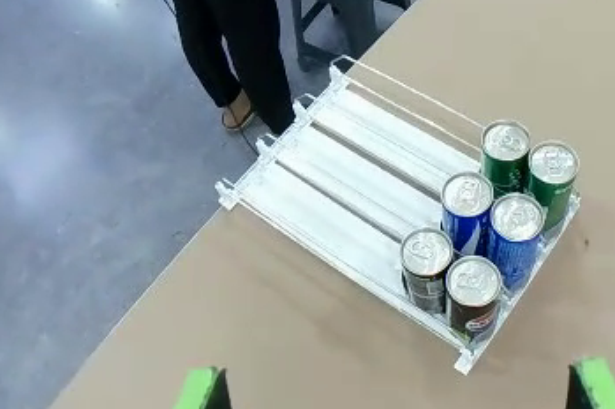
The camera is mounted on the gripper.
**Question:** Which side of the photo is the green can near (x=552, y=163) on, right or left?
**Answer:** right

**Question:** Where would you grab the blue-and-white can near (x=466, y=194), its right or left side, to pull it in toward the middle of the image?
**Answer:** left

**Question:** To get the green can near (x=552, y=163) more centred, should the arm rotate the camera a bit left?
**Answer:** no

